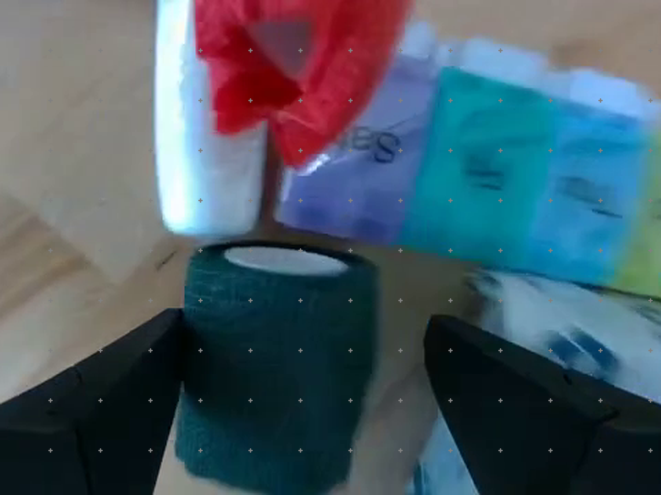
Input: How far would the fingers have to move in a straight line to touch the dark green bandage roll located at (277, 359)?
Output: 0.017 meters.
